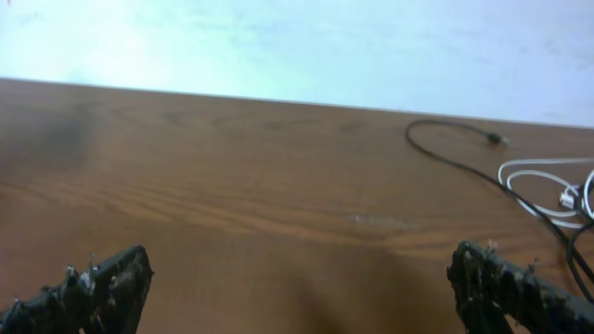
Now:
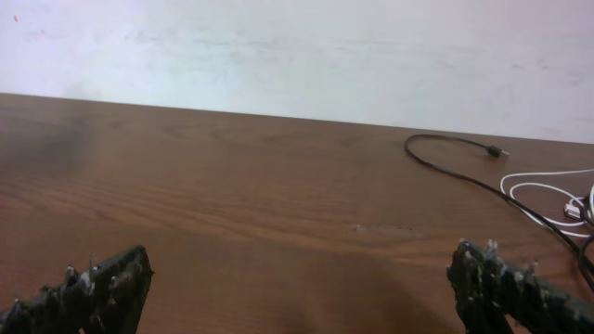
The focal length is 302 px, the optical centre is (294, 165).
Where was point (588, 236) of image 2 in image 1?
[580, 226]
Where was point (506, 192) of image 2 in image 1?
[503, 181]
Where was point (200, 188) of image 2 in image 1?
[204, 180]
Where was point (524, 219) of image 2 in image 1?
[519, 209]
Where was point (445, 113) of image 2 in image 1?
[447, 98]
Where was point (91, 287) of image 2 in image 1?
on the gripper
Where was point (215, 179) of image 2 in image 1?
[219, 170]
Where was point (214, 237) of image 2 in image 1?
[220, 229]
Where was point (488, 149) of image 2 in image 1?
[489, 136]
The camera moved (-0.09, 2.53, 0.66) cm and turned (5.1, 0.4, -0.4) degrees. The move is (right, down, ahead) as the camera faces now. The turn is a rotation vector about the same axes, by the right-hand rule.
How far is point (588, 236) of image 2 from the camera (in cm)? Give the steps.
In image 1: (580, 226)
Lens distortion: small
With the camera's turn undone = (580, 226) rotated by (-5.1, -0.4, 0.4) degrees = (582, 256)
Parallax in y = 256 - 236 = 20 px
Pixels from centre = 256 - 165 = 91 px
Depth = (focal length * move down - pixels from centre * move ahead) / parallax = (302 * 2.53 - 91 * 0.66) / 20 = (764.06 - 60.06) / 20 = 704 / 20 = 35.2 cm
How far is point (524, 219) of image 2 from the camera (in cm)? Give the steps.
In image 1: (519, 209)
Lens distortion: small
With the camera's turn undone = (519, 209) rotated by (-5.1, -0.4, 0.4) degrees = (519, 238)
Parallax in y = 238 - 219 = 19 px
Pixels from centre = 238 - 165 = 73 px
Depth = (focal length * move down - pixels from centre * move ahead) / parallax = (302 * 2.53 - 73 * 0.66) / 19 = (764.06 - 48.18) / 19 = 715.88 / 19 = 37.7 cm
